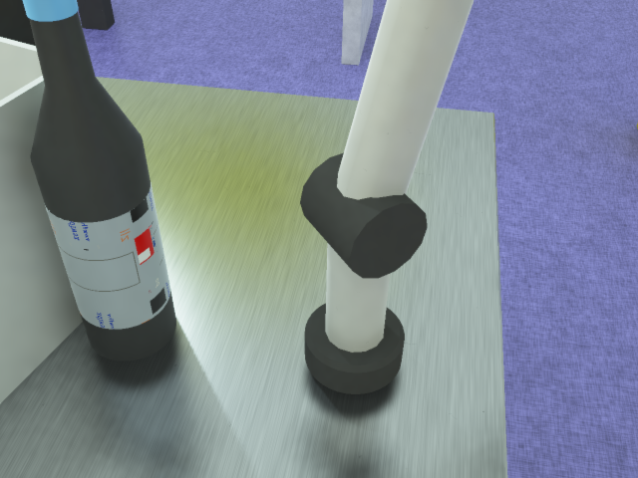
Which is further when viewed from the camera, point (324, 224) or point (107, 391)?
point (107, 391)

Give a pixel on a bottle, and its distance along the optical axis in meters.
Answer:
(98, 194), 0.457 meters

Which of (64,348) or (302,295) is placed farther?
(302,295)

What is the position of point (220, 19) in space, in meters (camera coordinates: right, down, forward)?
(-0.379, -0.847, 2.642)

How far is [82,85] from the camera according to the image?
43.0 cm

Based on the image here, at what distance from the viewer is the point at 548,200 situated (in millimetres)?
1800

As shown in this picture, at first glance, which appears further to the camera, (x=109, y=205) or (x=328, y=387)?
(x=328, y=387)

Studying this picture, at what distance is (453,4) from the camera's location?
37.3 cm

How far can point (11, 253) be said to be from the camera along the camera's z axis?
0.498 meters

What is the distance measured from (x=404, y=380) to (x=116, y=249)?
249mm

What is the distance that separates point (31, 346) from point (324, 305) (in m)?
0.239

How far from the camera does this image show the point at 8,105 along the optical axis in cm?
45.5

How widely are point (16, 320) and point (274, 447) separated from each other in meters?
0.220

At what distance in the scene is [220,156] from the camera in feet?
2.608

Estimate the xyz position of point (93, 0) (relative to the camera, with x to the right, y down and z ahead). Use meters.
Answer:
(-0.823, -0.870, 2.489)

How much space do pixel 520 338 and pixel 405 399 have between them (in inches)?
38.30

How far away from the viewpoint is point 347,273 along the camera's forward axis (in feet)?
1.578

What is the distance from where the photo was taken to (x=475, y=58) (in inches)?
94.77
